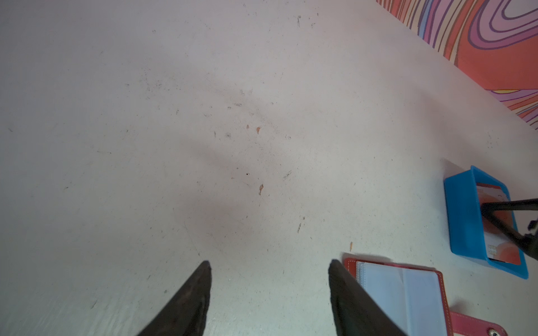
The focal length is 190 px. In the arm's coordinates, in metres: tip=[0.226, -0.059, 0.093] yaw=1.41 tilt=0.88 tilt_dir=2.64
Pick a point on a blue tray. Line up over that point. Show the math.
Blue tray: at (468, 245)
Going straight down, the gripper lands at: (233, 258)
Offset right in the image ≈ 0.316 m
Offset up in the image ≈ 0.004 m
Image right, in the arm's axes = (cos(yaw), sin(yaw)) = (cos(1.41), sin(1.41)) = (0.160, 0.987)
Image up, in the arm's axes = (-sin(yaw), cos(yaw)) = (-0.987, 0.160)
Move = offset right × image right + offset up × image up = 0.316 × (0.160, 0.987) + 0.004 × (-0.987, 0.160) = (0.047, 0.313) m
New position = tip + move = (0.226, -0.059) + (0.047, 0.313) = (0.273, 0.254) m
Length of the move = √(0.047² + 0.313²) = 0.317 m
Lined up before the move (within 0.02 m)? 0.317 ≥ 0.02, so no
